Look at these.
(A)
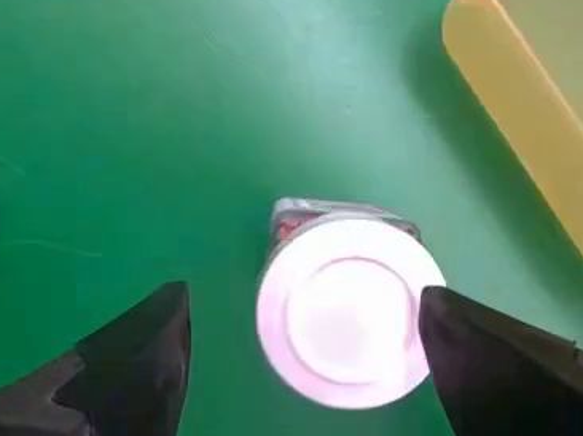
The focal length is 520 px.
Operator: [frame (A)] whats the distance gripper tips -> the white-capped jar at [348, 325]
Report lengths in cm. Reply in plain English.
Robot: Something like 1.1 centimeters.
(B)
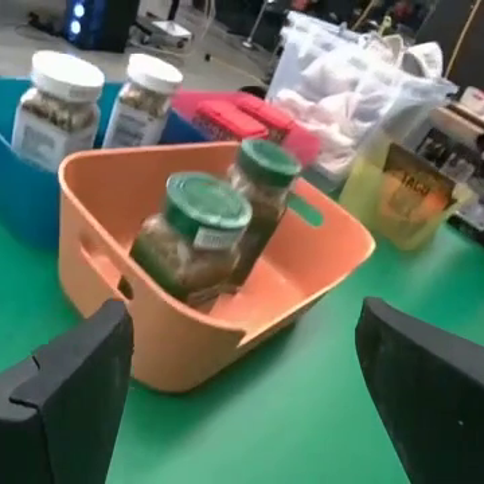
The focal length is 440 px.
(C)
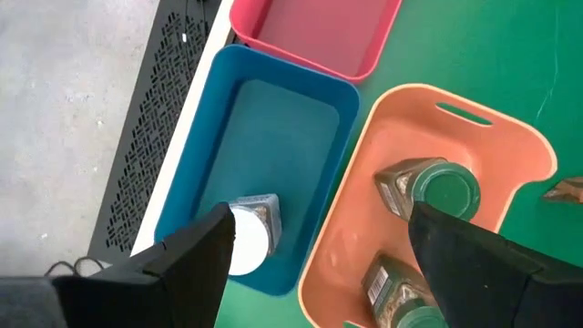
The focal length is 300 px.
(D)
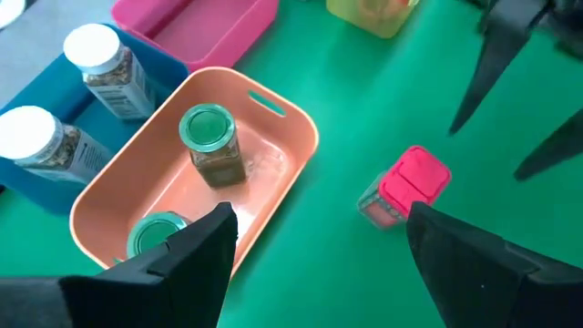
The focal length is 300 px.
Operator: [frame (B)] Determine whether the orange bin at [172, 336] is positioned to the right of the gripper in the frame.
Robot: no
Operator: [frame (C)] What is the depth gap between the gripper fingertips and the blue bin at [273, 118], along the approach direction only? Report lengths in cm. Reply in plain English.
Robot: Close to 20.4 centimeters.
